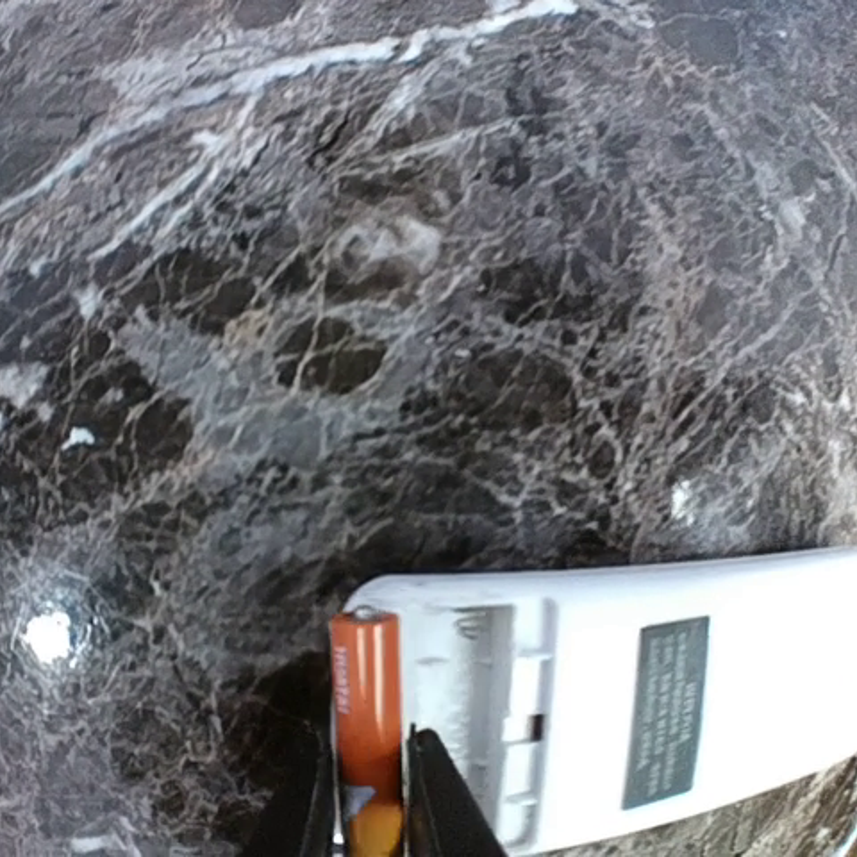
Input: Does the battery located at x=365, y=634 lie closer than 6.9 centimetres to the tips of the claw?
Output: yes
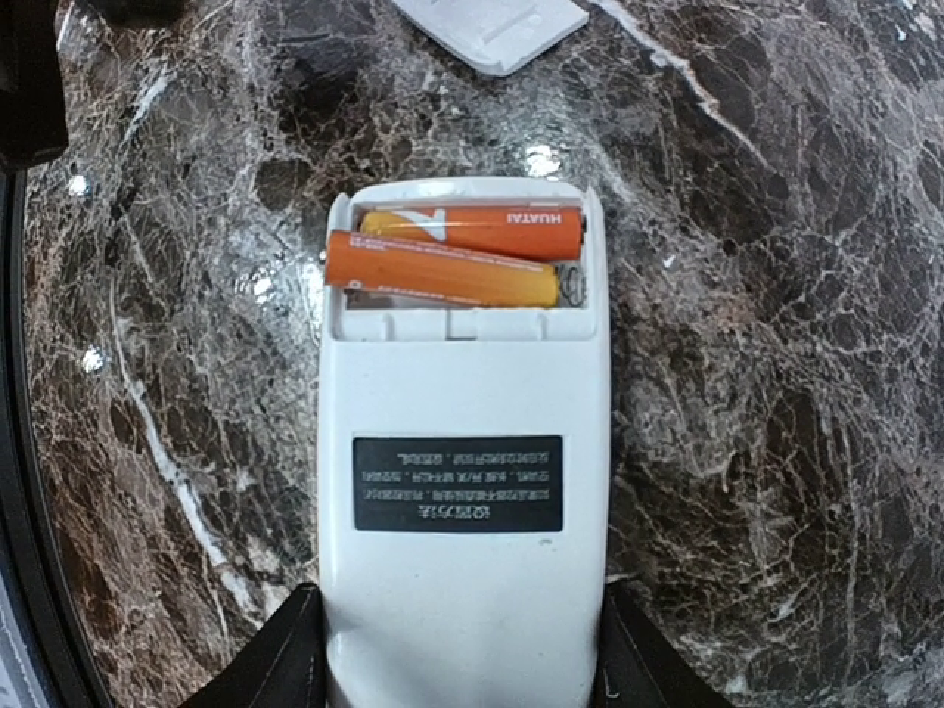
Input: Does the battery located at x=539, y=235 lie closer than 4.3 centimetres to the tips of the claw?
Output: no
